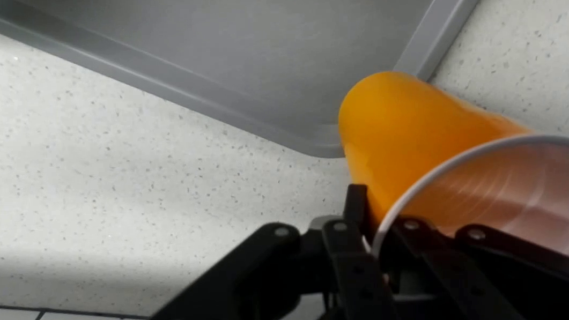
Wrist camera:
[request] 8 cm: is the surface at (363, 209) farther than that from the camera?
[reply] Yes.
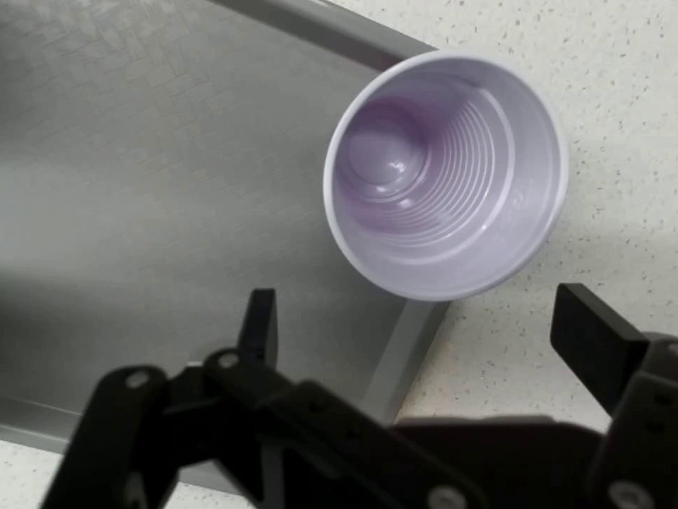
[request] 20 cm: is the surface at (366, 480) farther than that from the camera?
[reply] No.
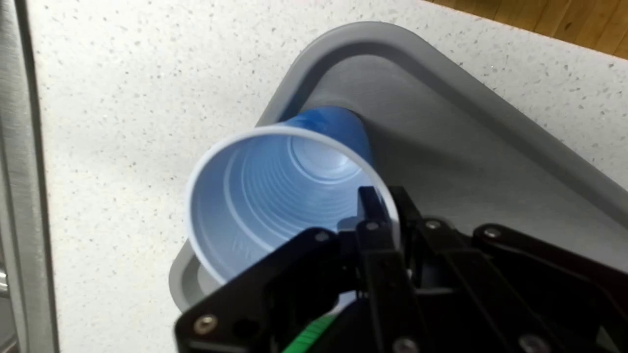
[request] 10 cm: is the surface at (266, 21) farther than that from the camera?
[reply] Yes.
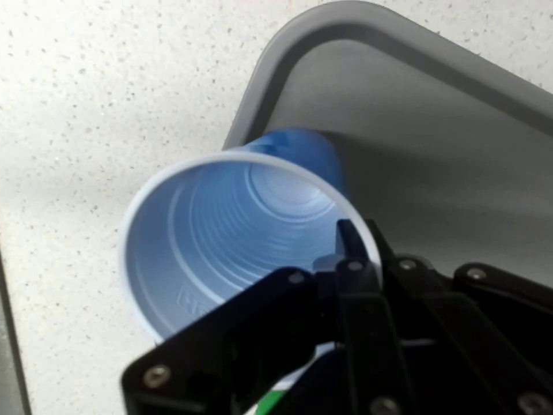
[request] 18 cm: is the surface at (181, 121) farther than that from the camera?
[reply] Yes.
